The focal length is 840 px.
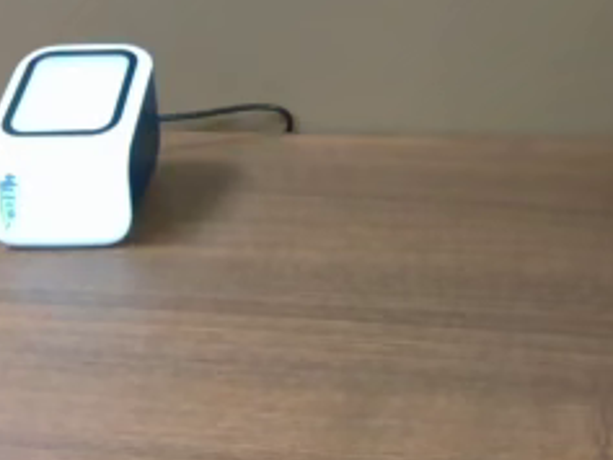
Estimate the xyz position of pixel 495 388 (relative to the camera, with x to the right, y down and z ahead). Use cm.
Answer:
(8.6, 7.1, 38.0)

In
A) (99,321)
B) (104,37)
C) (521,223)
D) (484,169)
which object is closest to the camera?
(99,321)

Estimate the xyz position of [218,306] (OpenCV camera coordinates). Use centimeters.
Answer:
(-4.5, 3.9, 44.9)

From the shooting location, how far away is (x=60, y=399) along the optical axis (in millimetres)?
395

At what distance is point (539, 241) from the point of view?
48.4 centimetres

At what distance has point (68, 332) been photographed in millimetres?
440

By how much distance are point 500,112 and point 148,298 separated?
29.8 centimetres

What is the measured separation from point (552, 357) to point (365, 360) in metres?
0.09

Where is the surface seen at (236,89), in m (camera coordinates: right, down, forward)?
(-0.051, -0.107, 0.635)

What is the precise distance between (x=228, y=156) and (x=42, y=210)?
0.15 meters

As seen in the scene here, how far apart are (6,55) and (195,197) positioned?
21.4 cm

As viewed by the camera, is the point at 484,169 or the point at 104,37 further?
the point at 104,37

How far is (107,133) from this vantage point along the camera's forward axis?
19.48 inches

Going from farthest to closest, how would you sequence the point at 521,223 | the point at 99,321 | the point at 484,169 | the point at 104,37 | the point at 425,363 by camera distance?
the point at 104,37 > the point at 484,169 > the point at 521,223 > the point at 99,321 > the point at 425,363

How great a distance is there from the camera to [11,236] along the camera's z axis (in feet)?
1.66

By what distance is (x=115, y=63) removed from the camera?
539 millimetres

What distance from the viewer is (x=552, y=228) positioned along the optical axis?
1.623ft

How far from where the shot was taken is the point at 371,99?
62.2 cm

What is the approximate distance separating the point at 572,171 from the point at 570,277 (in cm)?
13.0

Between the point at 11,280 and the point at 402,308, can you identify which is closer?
the point at 402,308

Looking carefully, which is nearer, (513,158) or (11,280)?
(11,280)

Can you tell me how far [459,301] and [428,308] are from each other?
17mm

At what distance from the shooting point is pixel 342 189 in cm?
55.3
